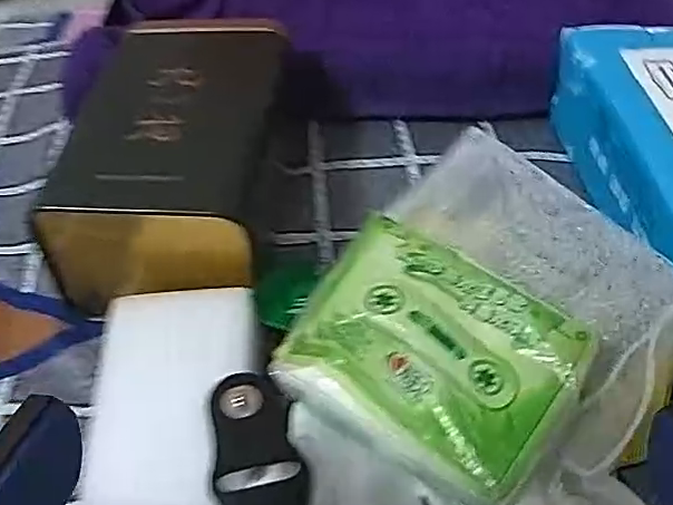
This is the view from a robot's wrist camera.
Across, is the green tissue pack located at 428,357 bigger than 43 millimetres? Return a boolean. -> True
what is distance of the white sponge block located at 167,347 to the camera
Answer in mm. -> It's roughly 206 millimetres from the lens.
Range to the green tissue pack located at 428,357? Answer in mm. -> The green tissue pack located at 428,357 sits about 164 millimetres away.
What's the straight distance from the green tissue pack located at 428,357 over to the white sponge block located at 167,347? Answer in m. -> Approximately 0.088 metres.
